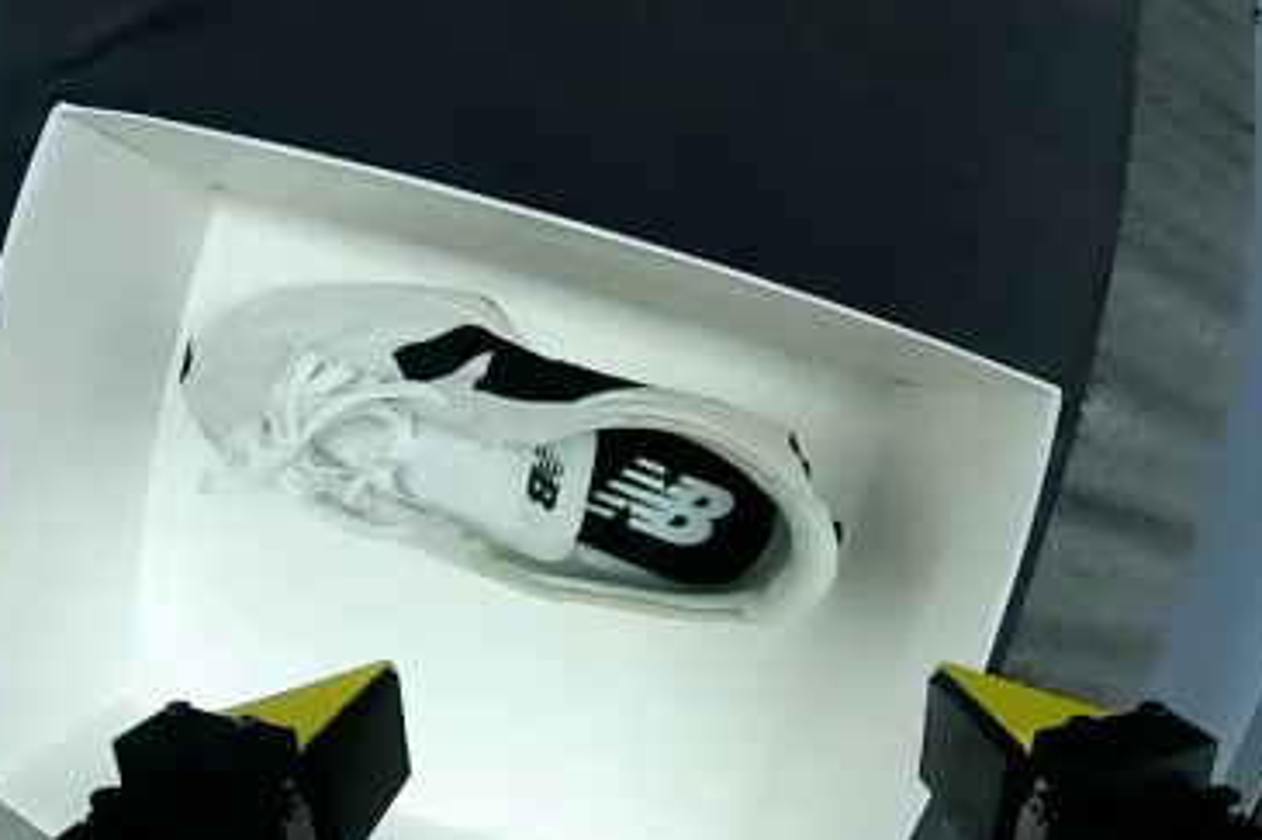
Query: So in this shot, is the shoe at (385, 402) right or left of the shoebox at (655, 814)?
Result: left
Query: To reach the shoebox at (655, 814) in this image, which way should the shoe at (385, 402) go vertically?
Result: down
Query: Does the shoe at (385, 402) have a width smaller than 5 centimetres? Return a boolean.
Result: false
